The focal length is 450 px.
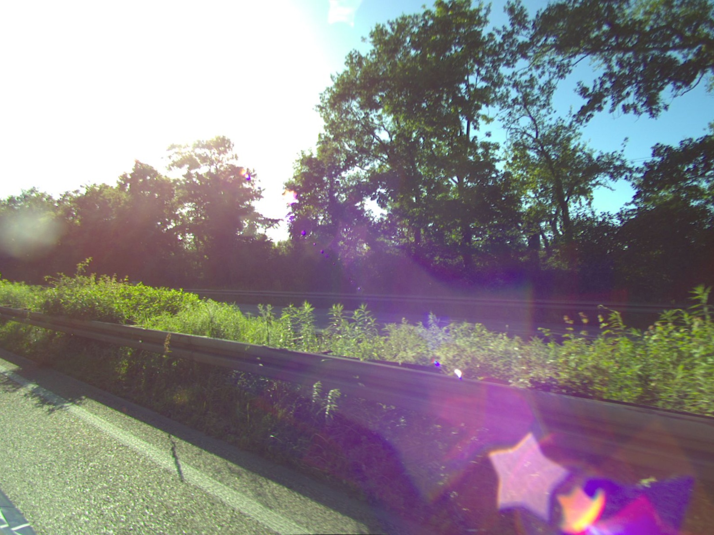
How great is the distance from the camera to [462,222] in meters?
21.1

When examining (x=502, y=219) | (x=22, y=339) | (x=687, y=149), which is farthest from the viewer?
(x=502, y=219)

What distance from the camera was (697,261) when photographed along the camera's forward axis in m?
16.0

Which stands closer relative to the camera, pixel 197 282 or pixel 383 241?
pixel 383 241

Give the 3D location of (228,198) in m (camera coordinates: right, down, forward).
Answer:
(-10.35, -5.44, 35.41)

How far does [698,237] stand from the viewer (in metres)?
15.1

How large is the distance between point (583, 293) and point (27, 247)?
214ft

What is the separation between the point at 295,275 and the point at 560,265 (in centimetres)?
1574

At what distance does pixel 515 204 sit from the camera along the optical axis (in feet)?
65.6

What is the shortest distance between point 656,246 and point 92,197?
5801 centimetres

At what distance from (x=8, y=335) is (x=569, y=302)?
16.2m

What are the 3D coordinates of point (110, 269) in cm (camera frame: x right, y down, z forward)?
(-2559, 26, 4501)

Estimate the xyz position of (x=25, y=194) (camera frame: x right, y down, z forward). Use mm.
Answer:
(-53866, -11612, 69987)

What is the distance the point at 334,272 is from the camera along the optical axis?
27.2 meters

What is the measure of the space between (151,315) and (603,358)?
29.1ft

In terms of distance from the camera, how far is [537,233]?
25.9m

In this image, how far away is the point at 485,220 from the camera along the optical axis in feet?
66.9

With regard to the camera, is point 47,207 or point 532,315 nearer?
point 532,315

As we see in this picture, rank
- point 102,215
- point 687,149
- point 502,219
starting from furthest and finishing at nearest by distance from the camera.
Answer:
point 102,215
point 502,219
point 687,149

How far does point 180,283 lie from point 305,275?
15.2 meters

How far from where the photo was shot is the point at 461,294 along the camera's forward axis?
21.4 meters

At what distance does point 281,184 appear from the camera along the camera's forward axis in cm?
2870
